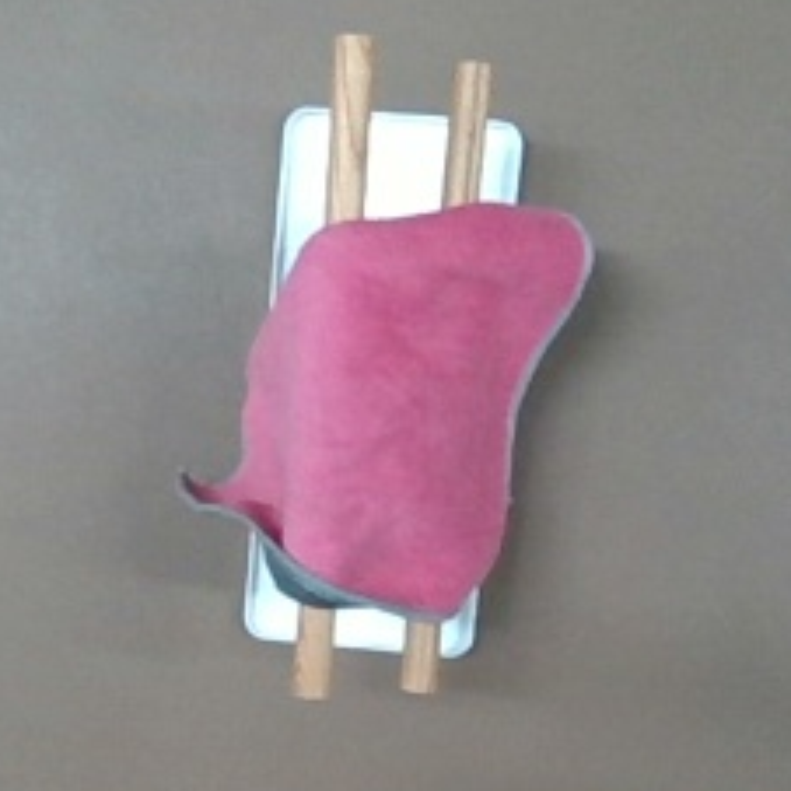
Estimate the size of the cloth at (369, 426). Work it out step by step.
Real span ≈ 14.9 cm
Edges: (314, 599), (438, 212)
Apparent span = √((438 - 314)² + (599 - 212)²) = 406 px
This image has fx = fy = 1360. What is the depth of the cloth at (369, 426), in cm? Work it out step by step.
Depth = focal length · real span / apparent span = 1360 · 14.9 / 406 = 49.9 cm
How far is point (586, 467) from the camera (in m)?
0.621
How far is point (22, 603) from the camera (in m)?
0.643
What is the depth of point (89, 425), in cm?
63.3
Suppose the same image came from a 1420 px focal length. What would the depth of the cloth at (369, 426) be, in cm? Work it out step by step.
Depth = focal length · real span / apparent span = 1420 · 14.9 / 406 = 52.1 cm
